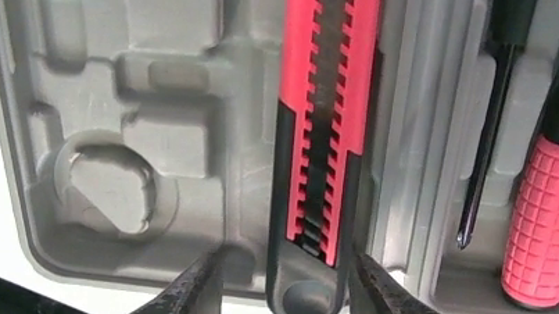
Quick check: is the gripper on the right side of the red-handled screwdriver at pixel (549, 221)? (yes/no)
No.

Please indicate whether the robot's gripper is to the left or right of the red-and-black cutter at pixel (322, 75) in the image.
left

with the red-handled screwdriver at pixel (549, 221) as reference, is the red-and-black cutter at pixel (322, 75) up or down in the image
up

